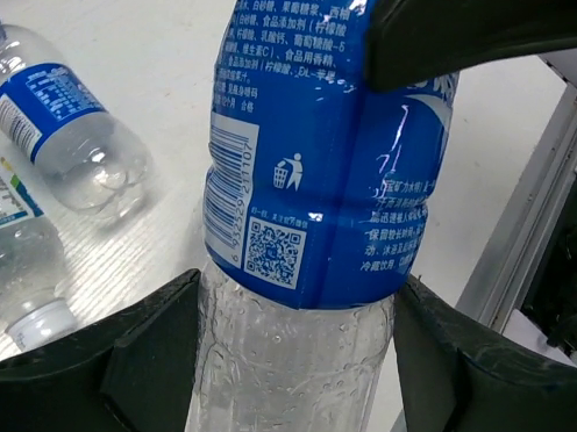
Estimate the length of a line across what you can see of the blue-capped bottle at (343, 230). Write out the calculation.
Real span: about 5.4 cm
Opposite edges: (203, 218), (421, 237)
Span in pixels = sqrt((421 - 203)^2 + (237 - 218)^2) = 219 px
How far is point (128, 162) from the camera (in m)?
0.28
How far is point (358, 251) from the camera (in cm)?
10.0
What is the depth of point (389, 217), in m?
0.10
